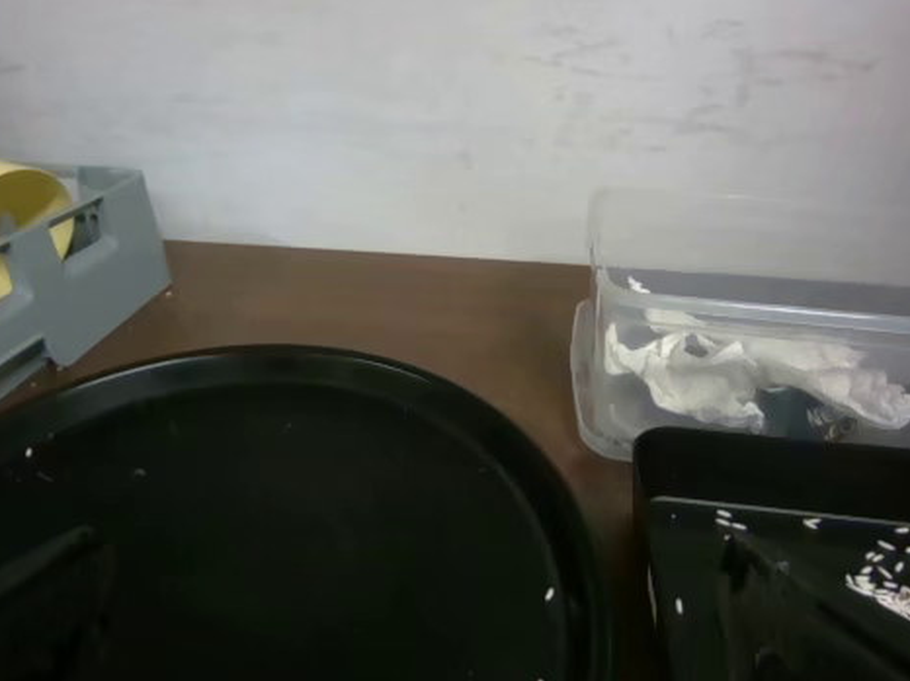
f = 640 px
### I need to line up with the black tray located at (274, 516). How far sideways, in centimetres? Return JSON. Count right as positive.
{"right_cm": -7.0}

### Would the black tray located at (274, 516) remain out ahead of the end effector after it moves 40 centimetres forward? Return JSON.
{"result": false}

